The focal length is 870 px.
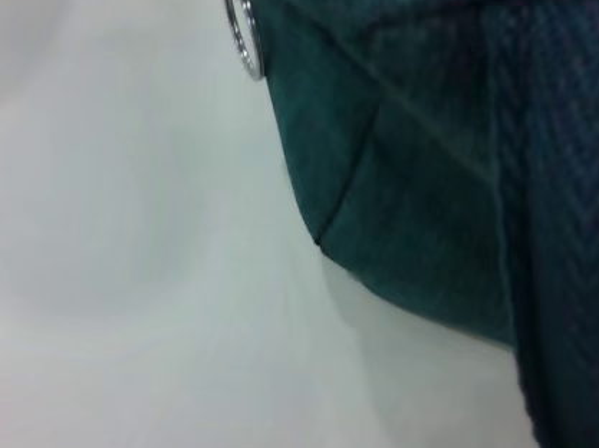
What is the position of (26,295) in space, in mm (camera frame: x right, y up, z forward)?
(-78, -20, 247)

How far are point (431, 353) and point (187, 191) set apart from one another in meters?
0.088

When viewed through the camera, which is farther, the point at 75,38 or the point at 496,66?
the point at 75,38

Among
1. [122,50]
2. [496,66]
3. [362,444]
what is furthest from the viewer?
[122,50]

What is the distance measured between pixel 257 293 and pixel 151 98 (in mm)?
78

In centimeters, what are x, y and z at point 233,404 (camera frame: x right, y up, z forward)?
(-1.7, -4.7, 22.7)

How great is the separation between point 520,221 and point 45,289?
0.556ft

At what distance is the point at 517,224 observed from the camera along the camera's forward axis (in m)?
0.114

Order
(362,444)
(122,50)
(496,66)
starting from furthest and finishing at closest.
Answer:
(122,50)
(362,444)
(496,66)

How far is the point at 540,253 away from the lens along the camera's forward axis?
0.114m

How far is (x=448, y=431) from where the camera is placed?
0.725 ft

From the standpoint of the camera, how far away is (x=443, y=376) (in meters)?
0.228

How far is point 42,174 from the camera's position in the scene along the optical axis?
0.878ft

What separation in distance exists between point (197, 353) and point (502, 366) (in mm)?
81

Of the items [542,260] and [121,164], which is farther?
[121,164]

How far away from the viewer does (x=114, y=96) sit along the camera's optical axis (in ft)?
0.920

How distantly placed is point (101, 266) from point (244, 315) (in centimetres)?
4.6

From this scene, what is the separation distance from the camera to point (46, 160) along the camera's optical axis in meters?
0.270

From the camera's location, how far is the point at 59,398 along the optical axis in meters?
0.231

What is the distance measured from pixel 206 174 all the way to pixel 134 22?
6.5 cm

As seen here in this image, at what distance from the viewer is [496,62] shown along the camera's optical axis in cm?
10.5

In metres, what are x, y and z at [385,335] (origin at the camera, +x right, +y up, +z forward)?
(0.023, -0.030, 0.234)

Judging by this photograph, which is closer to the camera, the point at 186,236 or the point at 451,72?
the point at 451,72
